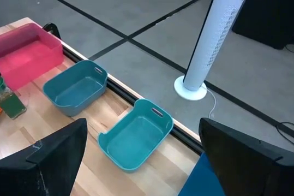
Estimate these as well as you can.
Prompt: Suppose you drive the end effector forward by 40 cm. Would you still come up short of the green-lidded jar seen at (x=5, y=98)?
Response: No.

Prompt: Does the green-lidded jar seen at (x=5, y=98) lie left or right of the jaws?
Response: Left.

